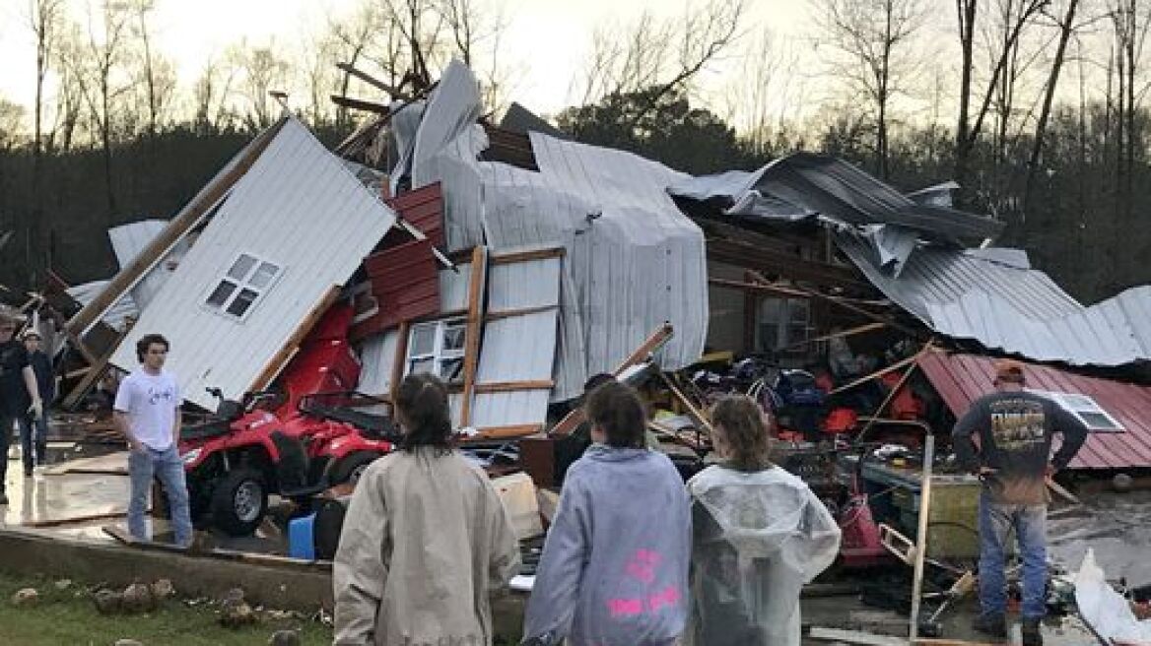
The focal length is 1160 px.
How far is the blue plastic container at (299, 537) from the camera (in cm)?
894.5
